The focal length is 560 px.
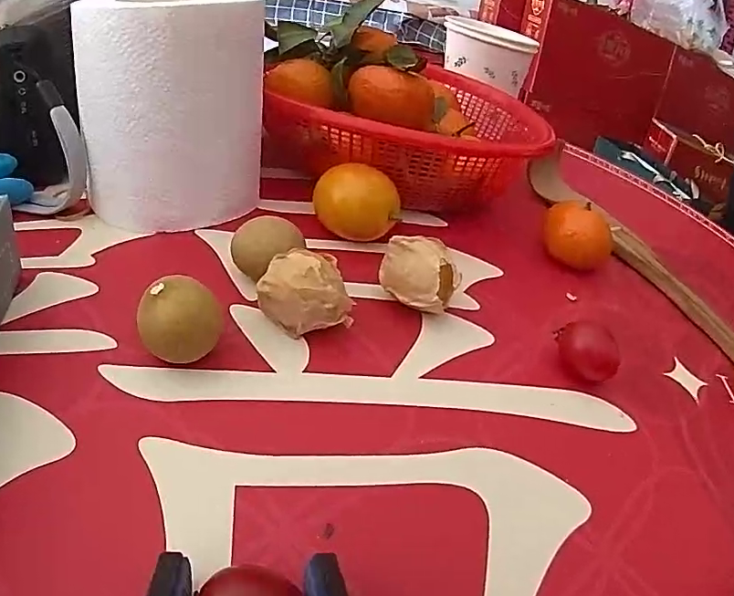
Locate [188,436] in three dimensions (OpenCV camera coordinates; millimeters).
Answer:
(-50, 38, 147)

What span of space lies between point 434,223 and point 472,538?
172 millimetres

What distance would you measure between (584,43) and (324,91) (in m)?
1.303

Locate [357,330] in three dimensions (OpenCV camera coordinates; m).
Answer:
(-0.003, 0.012, 0.200)

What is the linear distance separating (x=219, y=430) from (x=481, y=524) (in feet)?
0.260

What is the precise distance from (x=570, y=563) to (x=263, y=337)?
0.121 metres

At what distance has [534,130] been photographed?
0.309 m

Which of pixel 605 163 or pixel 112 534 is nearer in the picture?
pixel 112 534

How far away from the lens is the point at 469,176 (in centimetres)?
26.0

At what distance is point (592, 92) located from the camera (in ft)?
4.428

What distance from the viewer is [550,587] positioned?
133mm

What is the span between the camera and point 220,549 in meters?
0.122

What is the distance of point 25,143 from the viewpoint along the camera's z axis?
0.232 meters

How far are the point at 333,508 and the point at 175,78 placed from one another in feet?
0.534

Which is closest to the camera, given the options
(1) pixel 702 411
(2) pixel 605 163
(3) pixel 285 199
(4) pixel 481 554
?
(4) pixel 481 554

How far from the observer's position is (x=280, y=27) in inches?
10.40

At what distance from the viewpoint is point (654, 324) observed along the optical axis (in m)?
0.258

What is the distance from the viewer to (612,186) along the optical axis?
41.3 centimetres

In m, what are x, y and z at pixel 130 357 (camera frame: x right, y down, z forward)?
(-0.075, 0.017, 0.167)

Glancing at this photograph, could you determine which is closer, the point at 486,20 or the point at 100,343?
the point at 100,343

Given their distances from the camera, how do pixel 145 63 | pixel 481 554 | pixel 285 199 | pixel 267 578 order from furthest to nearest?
pixel 285 199 > pixel 145 63 > pixel 481 554 > pixel 267 578
